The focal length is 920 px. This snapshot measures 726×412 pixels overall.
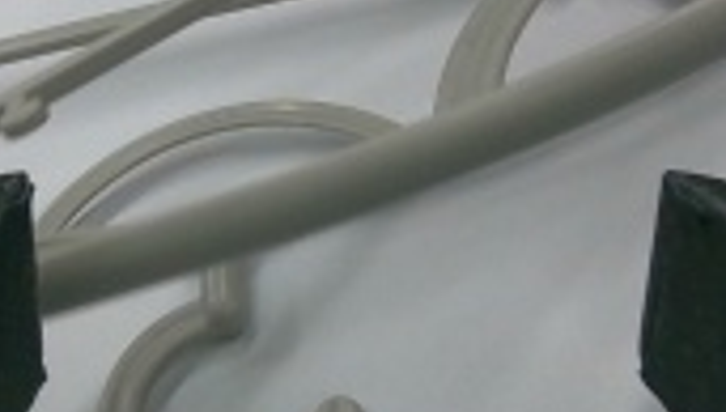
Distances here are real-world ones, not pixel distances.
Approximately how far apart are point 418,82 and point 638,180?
77 mm

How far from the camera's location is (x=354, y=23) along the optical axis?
0.32 metres

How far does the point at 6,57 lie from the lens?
310 mm

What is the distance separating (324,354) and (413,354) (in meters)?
0.02

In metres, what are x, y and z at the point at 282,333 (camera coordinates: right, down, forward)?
(-0.021, 0.033, 0.237)

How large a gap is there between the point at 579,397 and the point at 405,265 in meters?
0.06

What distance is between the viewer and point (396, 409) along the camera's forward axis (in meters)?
0.22

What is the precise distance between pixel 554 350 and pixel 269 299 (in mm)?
74

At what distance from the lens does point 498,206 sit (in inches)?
10.00

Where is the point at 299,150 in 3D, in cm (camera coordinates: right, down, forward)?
(-2.0, -1.7, 28.2)

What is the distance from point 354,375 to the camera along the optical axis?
225 millimetres

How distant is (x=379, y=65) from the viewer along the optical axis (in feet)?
1.00

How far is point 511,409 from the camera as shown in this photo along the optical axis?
21.2 cm

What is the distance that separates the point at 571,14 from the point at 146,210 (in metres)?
0.15

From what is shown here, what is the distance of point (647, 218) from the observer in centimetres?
24.3

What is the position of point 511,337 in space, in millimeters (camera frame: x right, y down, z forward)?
(35, 31, 226)

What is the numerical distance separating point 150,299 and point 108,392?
0.04 m

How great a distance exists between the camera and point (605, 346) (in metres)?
0.22
